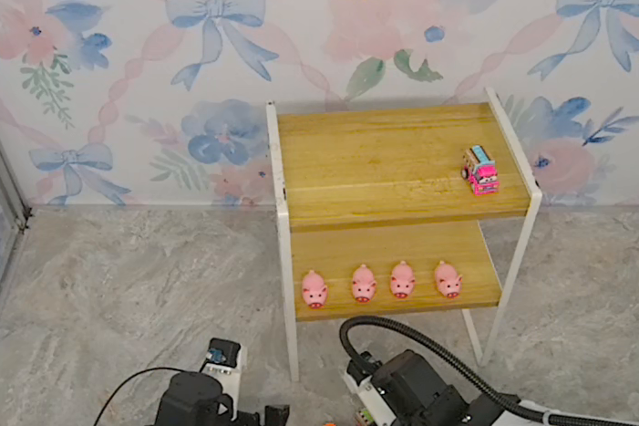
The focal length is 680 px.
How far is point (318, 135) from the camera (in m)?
0.85
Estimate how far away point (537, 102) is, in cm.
108.9
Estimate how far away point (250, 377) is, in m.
1.02
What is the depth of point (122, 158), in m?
1.18
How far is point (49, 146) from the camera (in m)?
1.16
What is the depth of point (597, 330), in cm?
106.1
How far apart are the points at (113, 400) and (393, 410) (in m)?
0.30
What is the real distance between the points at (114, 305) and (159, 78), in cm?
36.5
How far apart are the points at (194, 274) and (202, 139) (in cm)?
22.8
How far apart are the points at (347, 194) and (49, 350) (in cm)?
55.4
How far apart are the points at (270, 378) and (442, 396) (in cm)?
35.7
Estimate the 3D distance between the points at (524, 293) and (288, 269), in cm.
49.7
